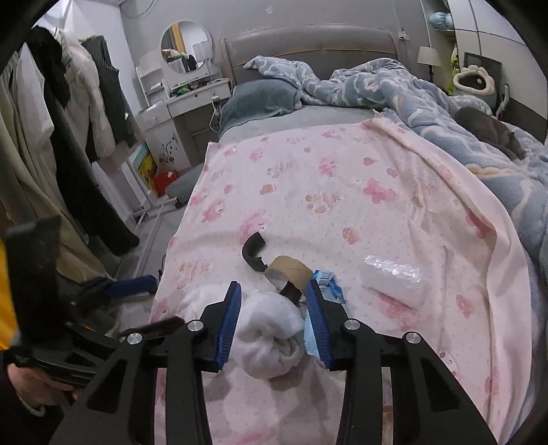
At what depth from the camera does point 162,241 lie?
1062 millimetres

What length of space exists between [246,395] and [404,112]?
0.598 meters

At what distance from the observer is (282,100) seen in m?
0.823

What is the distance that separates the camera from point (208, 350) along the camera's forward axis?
66 millimetres

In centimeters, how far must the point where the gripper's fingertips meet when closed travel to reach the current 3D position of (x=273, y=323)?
2.6

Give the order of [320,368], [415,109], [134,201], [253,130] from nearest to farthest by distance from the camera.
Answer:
1. [320,368]
2. [415,109]
3. [253,130]
4. [134,201]

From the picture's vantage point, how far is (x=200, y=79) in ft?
4.278

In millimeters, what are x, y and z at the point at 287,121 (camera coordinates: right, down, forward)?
(51, -400, 694)

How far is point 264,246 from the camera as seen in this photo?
26.1 centimetres

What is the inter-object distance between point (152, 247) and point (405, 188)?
46.81 inches

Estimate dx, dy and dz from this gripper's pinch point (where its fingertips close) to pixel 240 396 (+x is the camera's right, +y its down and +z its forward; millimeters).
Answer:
(-29, 101, 4)

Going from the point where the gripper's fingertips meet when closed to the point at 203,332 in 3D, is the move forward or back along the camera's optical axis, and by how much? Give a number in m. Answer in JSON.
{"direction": "back", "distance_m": 0.055}

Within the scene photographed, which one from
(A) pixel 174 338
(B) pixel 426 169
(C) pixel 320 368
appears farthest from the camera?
(B) pixel 426 169

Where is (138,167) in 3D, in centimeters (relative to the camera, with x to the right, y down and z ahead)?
(-97.9, -45.8, 125.6)

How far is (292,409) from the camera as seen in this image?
0.119 metres

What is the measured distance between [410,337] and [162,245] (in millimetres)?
1177

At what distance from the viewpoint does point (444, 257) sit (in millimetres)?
154

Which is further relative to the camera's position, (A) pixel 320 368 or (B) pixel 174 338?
(A) pixel 320 368

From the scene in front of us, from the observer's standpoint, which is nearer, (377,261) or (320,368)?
(320,368)

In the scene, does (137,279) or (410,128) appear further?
(410,128)

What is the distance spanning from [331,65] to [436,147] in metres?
1.520

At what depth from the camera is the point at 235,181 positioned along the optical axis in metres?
0.408

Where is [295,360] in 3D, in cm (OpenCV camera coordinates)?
(1.6, 9.7, 13.6)

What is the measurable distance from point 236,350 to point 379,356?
4.01 inches

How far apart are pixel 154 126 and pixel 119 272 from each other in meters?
1.106

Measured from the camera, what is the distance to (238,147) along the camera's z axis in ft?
1.843

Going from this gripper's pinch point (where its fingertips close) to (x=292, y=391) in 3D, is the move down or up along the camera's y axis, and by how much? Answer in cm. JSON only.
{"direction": "down", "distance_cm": 9.2}
